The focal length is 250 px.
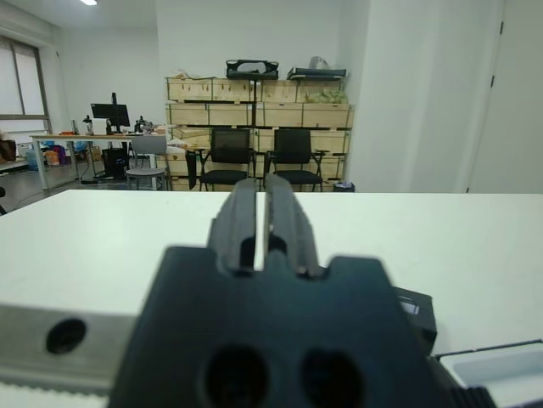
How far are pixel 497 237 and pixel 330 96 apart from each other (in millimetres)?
2535

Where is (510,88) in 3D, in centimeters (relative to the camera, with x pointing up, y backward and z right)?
(87.5, -180.1, 188.7)

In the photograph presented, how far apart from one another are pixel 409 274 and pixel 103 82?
482.5 cm

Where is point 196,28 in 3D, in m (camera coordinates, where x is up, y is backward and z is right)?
(1.958, -2.755, -0.690)

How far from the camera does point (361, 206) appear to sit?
558mm

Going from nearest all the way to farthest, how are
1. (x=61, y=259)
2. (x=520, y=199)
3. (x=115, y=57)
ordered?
(x=61, y=259)
(x=520, y=199)
(x=115, y=57)

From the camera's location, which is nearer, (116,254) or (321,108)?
(116,254)

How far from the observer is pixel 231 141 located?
2.519 metres

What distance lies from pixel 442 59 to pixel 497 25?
47.7cm

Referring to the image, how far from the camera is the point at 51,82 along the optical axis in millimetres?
3926

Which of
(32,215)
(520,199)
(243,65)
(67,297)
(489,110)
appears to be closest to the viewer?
(67,297)

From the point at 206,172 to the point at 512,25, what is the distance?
272.8 centimetres

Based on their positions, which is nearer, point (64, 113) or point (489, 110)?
point (489, 110)

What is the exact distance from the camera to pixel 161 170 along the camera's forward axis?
7.799ft

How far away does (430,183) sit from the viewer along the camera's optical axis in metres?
2.368

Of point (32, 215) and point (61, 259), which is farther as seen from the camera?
point (32, 215)

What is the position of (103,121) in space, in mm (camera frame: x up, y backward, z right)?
(1031, -3076, -1909)

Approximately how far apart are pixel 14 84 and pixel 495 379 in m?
5.605

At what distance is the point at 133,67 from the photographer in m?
3.780

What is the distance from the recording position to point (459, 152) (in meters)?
2.240

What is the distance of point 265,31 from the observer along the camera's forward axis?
2.760 meters

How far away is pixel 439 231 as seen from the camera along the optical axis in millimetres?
443

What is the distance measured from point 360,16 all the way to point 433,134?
1251 millimetres
